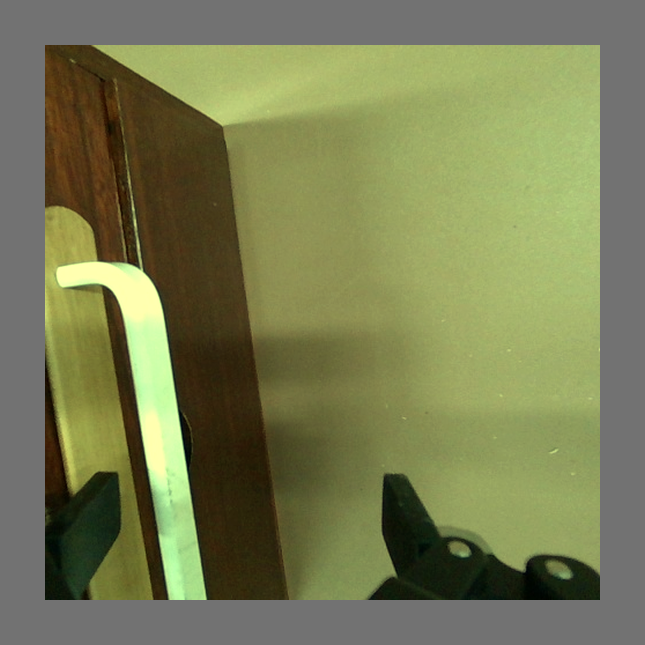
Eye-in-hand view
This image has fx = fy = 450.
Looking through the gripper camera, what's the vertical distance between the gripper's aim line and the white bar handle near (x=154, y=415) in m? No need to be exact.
up: 0.04
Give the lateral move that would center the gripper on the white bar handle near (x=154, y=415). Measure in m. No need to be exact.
left: 0.03
